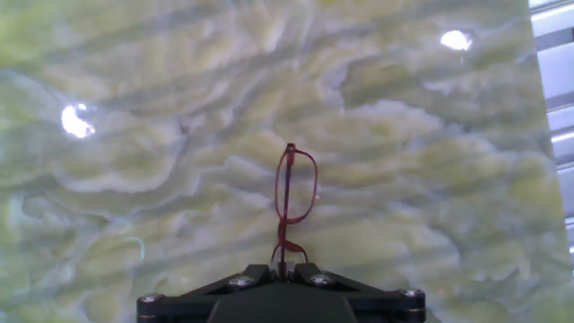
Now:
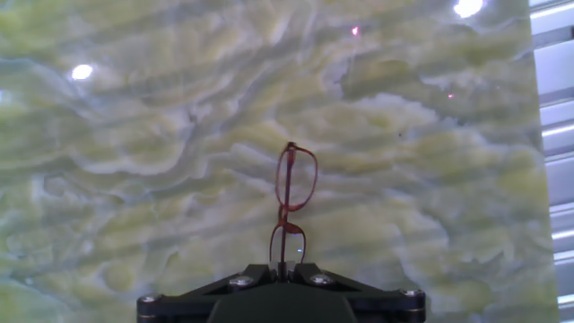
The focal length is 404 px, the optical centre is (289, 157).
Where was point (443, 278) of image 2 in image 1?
[456, 300]
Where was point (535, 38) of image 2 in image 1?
[537, 40]
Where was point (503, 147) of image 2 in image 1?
[512, 154]
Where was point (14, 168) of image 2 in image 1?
out of view
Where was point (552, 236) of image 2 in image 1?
[570, 250]
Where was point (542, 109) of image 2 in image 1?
[549, 114]
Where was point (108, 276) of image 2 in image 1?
[90, 307]
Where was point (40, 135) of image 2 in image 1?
[22, 152]
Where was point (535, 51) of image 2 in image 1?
[539, 53]
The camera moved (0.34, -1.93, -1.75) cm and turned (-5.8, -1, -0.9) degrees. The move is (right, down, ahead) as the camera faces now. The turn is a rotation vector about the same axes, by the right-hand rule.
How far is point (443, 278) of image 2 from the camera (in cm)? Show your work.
In image 1: (456, 300)
Lens distortion: small
With the camera's turn undone = (456, 300) rotated by (5.8, 1, 0.9) degrees = (457, 259)
Parallax in y = 259 - 278 = -19 px
Pixels from centre = 259 - 157 = 102 px
Depth = (focal length * move down - pixels from centre * move ahead) / parallax = (404 * (-1.93) - 102 * (-1.75)) / (-19) = (-779.72 - (-178.5)) / (-19) = -601.22 / (-19) = 31.6 cm
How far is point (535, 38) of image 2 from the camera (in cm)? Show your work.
In image 1: (537, 40)
Lens distortion: small
With the camera's turn undone = (537, 40) rotated by (5.8, 1, 0.9) degrees = (558, -3)
Parallax in y = -3 - 38 = -41 px
Pixels from centre = -3 - 157 = -160 px
Depth = (focal length * move down - pixels from centre * move ahead) / parallax = (404 * (-1.93) - (-160) * (-1.75)) / (-41) = (-779.72 - 280) / (-41) = -1059.72 / (-41) = 25.8 cm
